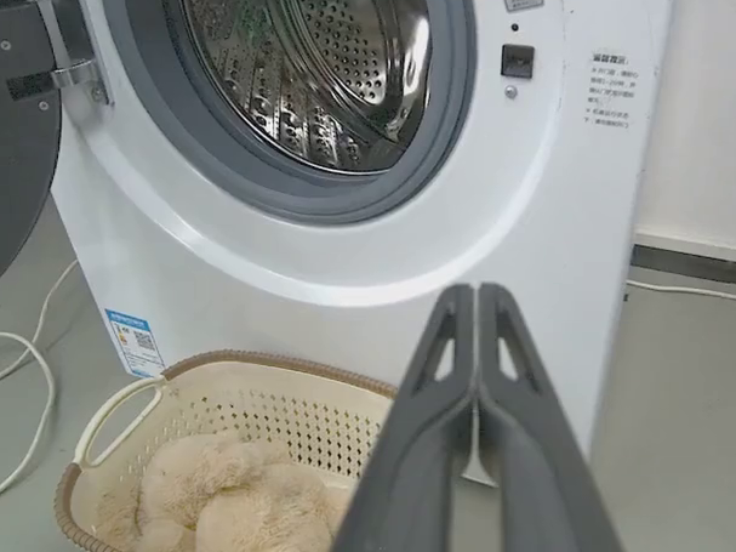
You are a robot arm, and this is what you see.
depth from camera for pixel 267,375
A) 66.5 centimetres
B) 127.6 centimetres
A
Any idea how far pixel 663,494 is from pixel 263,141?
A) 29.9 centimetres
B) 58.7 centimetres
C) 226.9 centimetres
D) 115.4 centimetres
B
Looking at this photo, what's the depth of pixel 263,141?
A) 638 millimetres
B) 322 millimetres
A
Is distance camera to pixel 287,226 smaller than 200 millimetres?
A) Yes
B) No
B
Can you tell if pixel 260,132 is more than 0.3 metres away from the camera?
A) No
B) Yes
B
